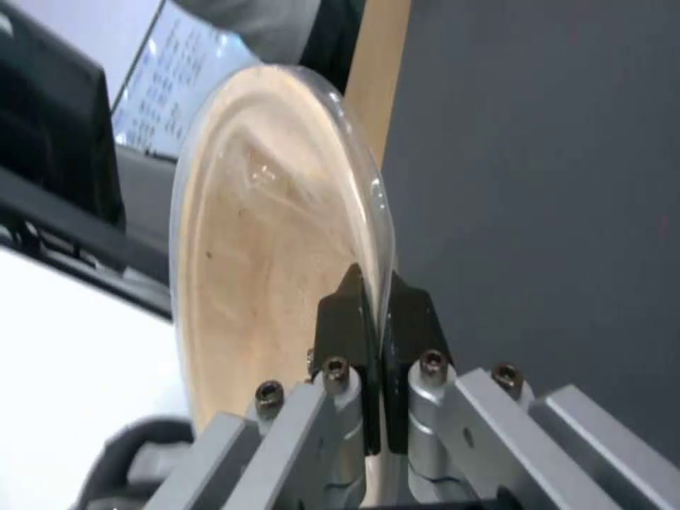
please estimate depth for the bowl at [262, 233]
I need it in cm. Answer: approximately 19.9 cm
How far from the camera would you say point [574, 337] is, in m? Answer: approximately 0.193 m
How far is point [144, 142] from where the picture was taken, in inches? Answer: approximately 94.4 in
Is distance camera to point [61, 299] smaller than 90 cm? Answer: yes
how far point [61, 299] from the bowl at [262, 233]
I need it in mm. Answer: approximately 459 mm
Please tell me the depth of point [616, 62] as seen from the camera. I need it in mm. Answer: approximately 220 mm
